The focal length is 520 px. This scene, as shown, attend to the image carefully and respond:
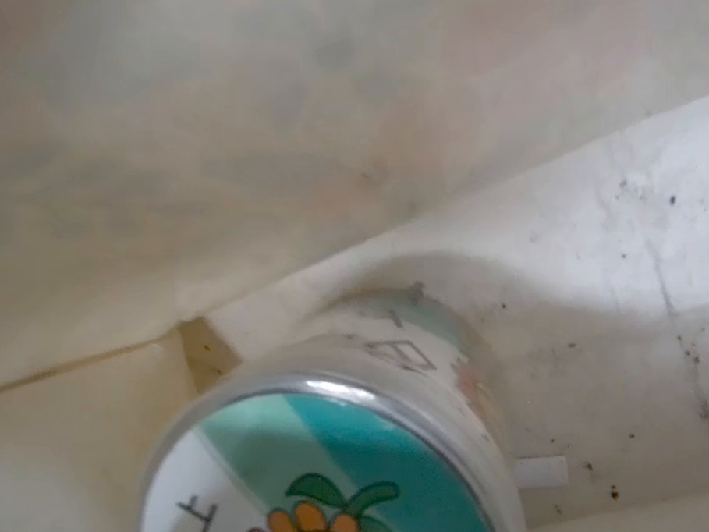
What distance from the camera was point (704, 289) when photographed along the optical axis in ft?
0.494

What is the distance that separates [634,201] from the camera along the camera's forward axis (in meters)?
0.156

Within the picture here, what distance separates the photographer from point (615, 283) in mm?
157

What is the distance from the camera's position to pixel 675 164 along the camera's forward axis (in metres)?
0.152

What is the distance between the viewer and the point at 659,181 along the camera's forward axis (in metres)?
0.153

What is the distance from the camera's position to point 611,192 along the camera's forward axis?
157 millimetres

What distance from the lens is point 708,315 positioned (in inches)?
5.93
